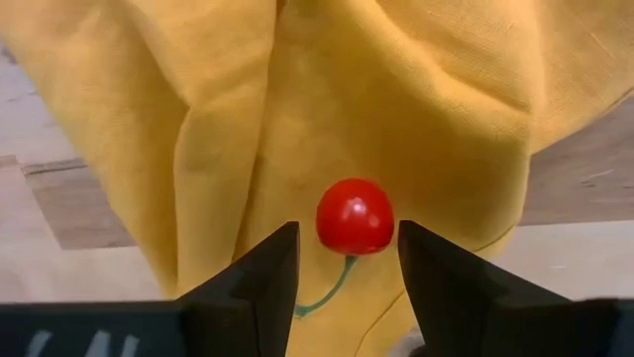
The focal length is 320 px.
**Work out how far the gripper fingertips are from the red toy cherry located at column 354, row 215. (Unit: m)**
0.015

